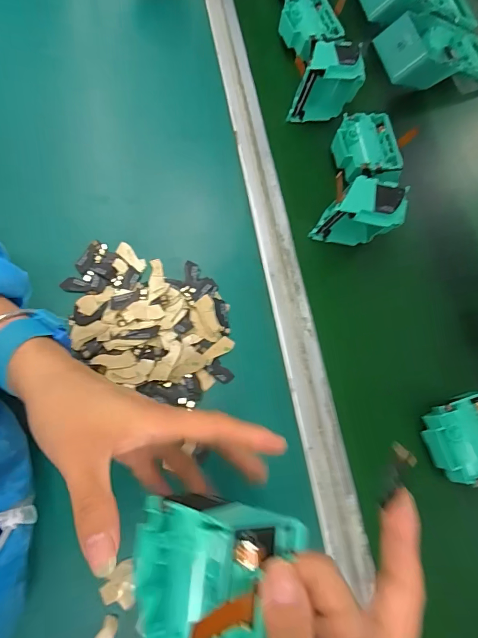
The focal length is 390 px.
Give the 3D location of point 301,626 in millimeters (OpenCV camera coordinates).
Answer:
(26, 134, 170)

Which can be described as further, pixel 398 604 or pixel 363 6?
pixel 363 6

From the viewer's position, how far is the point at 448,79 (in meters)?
0.554

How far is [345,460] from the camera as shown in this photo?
37.0cm

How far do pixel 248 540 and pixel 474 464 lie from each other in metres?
0.272

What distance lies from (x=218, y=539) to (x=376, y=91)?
62.9cm

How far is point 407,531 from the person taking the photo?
0.632 ft

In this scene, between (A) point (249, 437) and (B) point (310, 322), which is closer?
(A) point (249, 437)

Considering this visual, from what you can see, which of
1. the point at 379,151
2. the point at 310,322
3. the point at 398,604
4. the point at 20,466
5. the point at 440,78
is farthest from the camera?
the point at 440,78

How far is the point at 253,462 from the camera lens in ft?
0.856

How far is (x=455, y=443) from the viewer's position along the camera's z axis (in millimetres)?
364

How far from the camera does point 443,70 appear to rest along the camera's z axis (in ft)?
1.710

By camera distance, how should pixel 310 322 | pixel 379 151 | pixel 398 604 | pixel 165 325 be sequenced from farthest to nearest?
pixel 379 151 > pixel 310 322 > pixel 165 325 > pixel 398 604

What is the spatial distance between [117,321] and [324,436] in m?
0.221

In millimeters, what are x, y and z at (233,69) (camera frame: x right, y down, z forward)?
(-9, -308, 487)

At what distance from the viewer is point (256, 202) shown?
0.432 m

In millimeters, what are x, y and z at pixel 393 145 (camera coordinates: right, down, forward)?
(175, -199, 463)

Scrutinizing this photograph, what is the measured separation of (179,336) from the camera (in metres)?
0.358

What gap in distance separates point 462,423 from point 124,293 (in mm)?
335

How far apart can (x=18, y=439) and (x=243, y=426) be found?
16.5 centimetres

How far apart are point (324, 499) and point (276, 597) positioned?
7.28 inches

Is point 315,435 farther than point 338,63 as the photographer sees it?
No

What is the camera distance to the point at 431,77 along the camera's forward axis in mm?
523
